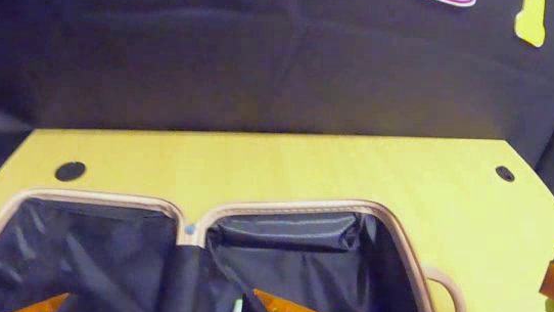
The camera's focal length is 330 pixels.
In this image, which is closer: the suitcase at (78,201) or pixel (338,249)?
the suitcase at (78,201)
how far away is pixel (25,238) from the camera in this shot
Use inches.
10.5 in
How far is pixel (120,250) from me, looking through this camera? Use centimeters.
28.6 cm
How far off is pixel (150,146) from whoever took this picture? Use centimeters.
50.5 cm
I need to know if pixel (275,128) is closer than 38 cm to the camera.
nope
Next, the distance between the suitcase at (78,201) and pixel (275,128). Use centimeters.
35.0 cm
